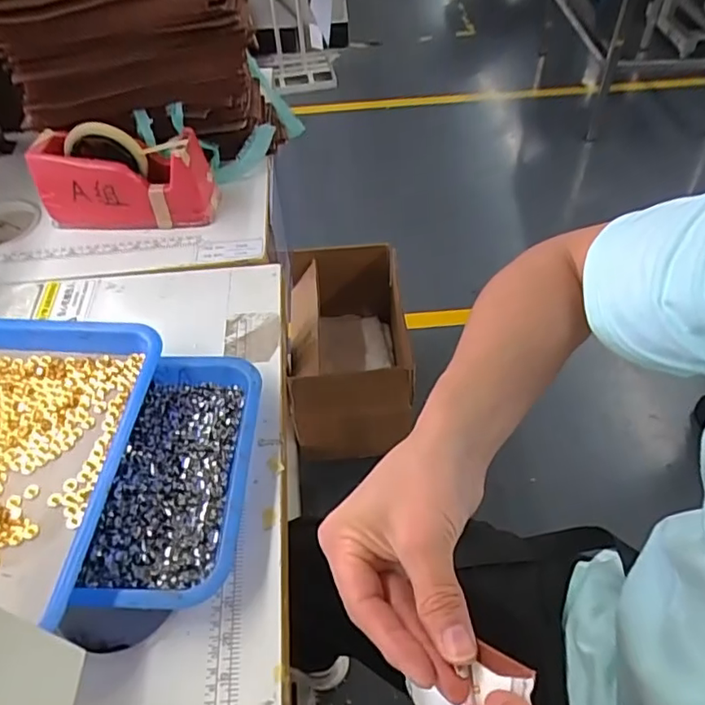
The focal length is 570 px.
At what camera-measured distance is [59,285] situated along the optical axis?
0.63 m

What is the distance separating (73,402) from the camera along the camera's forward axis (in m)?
0.49

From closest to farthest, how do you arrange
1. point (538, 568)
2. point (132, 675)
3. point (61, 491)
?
point (132, 675), point (61, 491), point (538, 568)

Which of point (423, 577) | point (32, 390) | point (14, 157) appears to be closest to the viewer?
point (423, 577)

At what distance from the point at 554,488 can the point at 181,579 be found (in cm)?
107.1

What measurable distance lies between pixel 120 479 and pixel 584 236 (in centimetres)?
42.2

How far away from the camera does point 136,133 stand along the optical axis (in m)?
0.69

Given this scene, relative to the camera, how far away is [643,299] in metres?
0.35

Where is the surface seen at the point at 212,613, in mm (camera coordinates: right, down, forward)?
(-104, 192, 417)

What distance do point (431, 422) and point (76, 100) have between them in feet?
1.87

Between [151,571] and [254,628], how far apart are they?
0.292 feet

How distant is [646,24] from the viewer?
2.31 metres

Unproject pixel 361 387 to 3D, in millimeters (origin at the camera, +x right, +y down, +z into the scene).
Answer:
(18, 67, 1069)

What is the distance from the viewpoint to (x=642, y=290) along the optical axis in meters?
0.35

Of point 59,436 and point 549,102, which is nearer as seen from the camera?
point 59,436

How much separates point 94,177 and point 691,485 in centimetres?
130.6

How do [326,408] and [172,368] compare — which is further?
[326,408]

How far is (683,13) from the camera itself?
216.7 cm

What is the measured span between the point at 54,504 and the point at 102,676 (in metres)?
0.13

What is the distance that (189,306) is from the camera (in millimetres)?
639

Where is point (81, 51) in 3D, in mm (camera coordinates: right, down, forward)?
(-300, -334, 627)

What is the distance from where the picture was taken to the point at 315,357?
1.19 meters

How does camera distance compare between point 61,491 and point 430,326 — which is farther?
point 430,326
